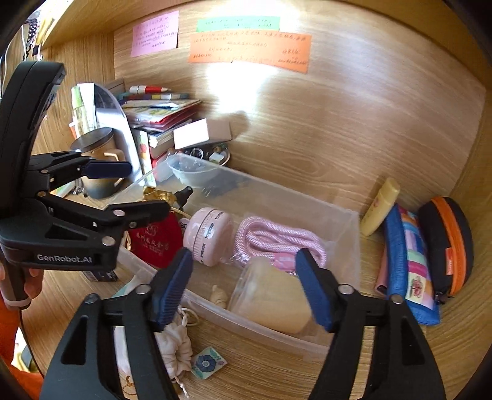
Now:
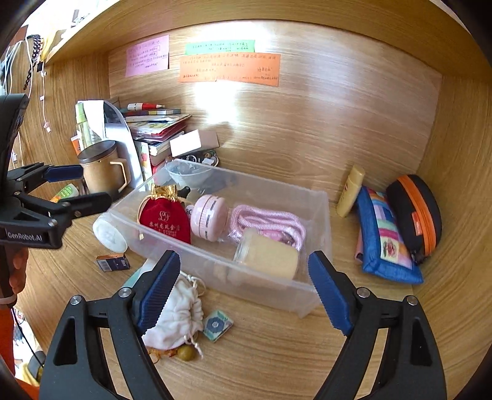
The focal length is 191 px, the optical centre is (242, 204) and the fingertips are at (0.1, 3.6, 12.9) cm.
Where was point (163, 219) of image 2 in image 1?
[150, 233]
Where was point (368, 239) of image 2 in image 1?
[395, 273]
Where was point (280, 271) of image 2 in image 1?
[290, 318]
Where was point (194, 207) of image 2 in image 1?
[189, 222]
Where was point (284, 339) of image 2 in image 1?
[283, 383]
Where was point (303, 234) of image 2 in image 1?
[322, 259]
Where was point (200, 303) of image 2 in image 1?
[189, 342]
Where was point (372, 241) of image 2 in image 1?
[399, 276]
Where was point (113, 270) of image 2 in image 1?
[99, 280]
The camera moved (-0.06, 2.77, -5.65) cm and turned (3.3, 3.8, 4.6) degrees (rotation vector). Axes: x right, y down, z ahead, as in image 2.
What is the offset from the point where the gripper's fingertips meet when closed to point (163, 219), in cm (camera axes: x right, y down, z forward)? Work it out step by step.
Match in image 1: (150, 233)
Lens distortion: small
Corrected for the turn = (150, 233) rotated by (-3.3, -3.8, -4.6) degrees = (136, 254)
Parallax in y = 254 - 219 = 35 px
Pixels from centre = 254 - 204 = 50 px
Depth = (focal length * move down - pixels from centre * move ahead) / parallax = (191 * 2.77 - 50 * (-5.65)) / 35 = (529.07 - (-282.5)) / 35 = 811.57 / 35 = 23.2 cm
Right of the camera ≈ -10.3 cm
Down from the camera ≈ 1.9 cm
Offset = (right, down, depth) - fingertips = (-10.3, 1.9, 23.2) - (0.1, 3.6, 12.9) = (-10.4, -1.7, 10.3) cm
Would the fingertips close on that exact spot? no
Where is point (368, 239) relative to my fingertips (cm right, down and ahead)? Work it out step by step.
Match in image 1: (395, 273)
Lens distortion: too large to triangulate
Estimated depth ≈ 22.6 cm
Right of the camera ≈ 17.9 cm
Down from the camera ≈ 5.0 cm
Offset = (right, down, depth) - fingertips = (17.9, 5.0, 22.6) - (0.1, 3.6, 12.9) = (17.8, 1.4, 9.7) cm
Would the fingertips close on that exact spot? no
